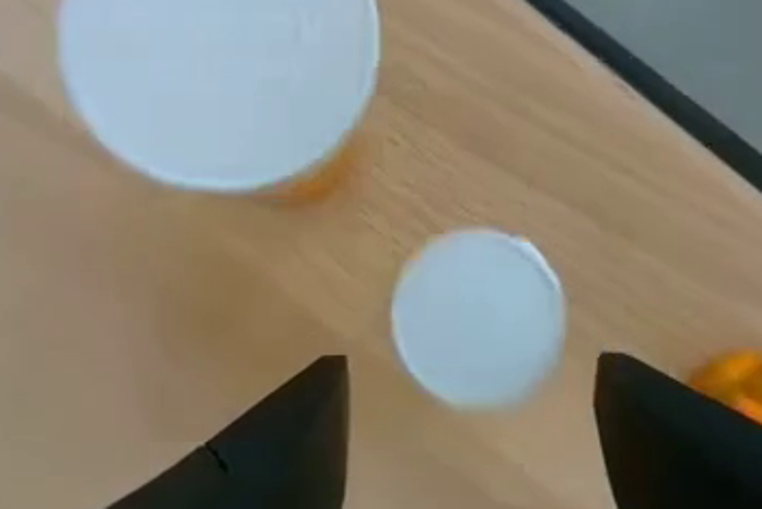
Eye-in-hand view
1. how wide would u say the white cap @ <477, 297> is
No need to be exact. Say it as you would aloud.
three centimetres
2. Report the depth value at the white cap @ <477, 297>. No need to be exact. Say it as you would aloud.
eleven centimetres
